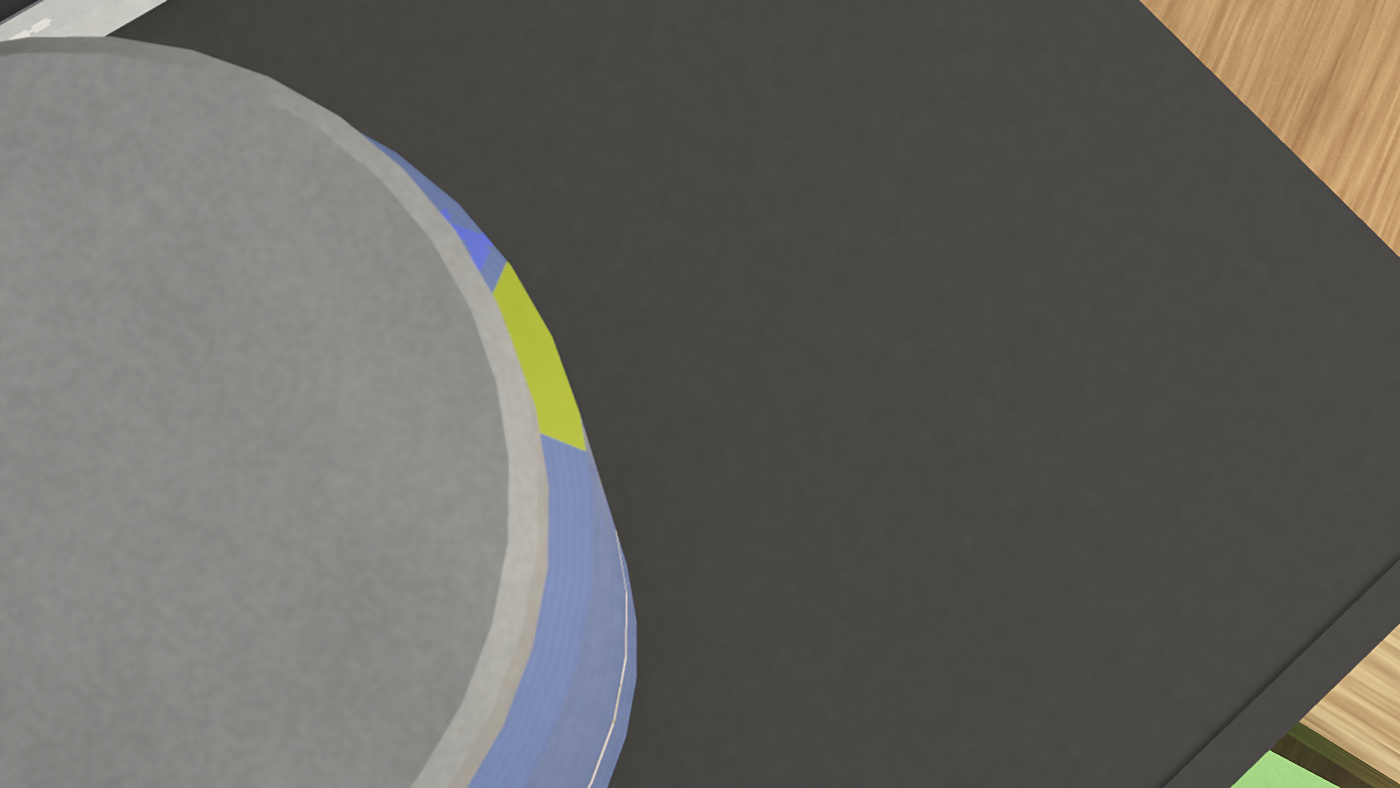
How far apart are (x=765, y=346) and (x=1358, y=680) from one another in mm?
334

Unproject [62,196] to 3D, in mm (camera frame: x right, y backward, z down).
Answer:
(-48, -185, -15)

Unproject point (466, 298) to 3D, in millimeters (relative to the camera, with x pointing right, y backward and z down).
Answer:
(-17, -183, -7)

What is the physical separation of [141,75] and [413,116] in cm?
12.9

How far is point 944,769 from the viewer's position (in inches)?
11.75

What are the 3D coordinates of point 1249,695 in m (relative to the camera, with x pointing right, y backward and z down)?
(0.067, -0.300, 0.037)

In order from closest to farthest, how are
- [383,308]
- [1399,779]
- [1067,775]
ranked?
[383,308]
[1067,775]
[1399,779]

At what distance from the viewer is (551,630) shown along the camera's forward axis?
7.70 inches

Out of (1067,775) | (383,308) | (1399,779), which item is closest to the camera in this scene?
(383,308)

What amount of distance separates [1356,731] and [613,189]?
32.6 centimetres

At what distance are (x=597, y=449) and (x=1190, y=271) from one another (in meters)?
0.078

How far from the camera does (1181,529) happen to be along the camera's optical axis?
0.304 metres

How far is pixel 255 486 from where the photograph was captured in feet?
0.592

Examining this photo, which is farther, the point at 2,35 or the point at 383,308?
the point at 2,35

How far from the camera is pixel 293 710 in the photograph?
177mm

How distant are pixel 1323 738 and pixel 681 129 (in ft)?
1.057

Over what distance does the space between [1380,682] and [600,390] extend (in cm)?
34.6

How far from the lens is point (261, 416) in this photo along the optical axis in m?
0.181

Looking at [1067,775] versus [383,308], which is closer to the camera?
[383,308]

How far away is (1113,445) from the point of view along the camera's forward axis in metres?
0.306

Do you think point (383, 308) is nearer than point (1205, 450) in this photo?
Yes

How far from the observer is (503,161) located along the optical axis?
31.4cm

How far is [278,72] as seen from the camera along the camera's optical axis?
0.317 m
